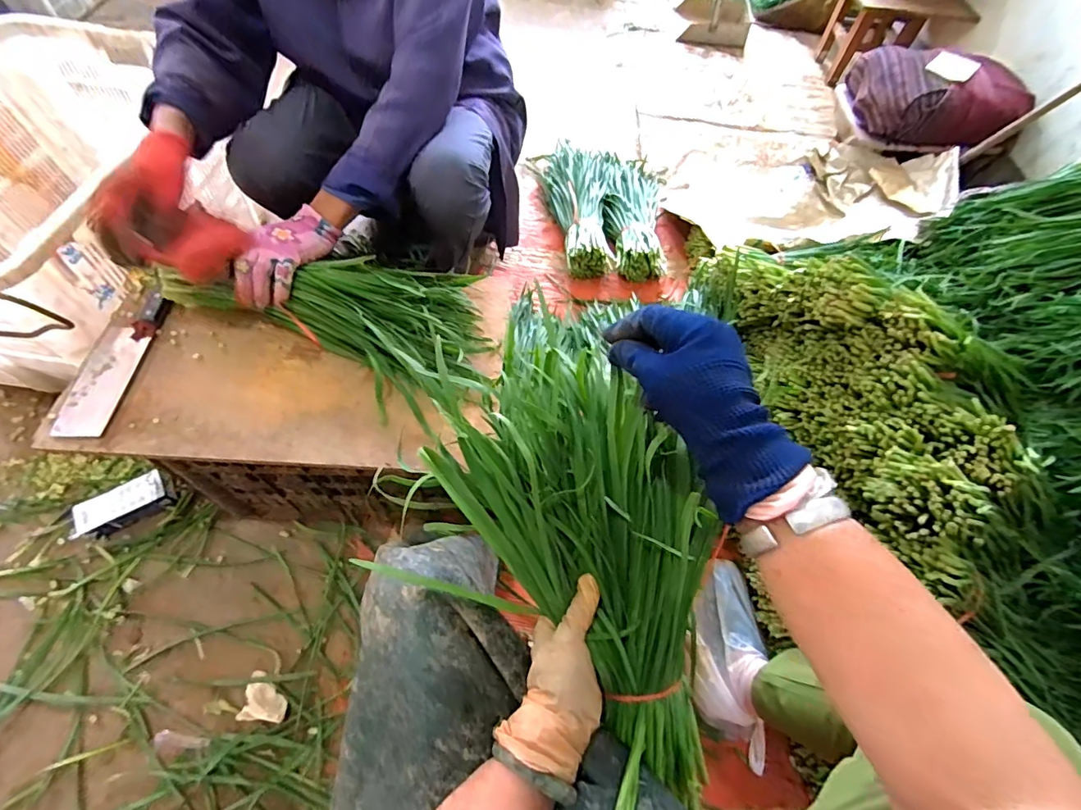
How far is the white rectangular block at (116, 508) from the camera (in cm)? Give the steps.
Edges: (69, 536), (172, 488)
Real size ≈ 19.0 cm
Size in the image = √((172 − 69)² + (536 − 488)²) = 114 px
Focal length ≈ 480 px
Depth = focal length × real size ÷ size in the image = 480 × 19.0 ÷ 114 = 80.0 cm
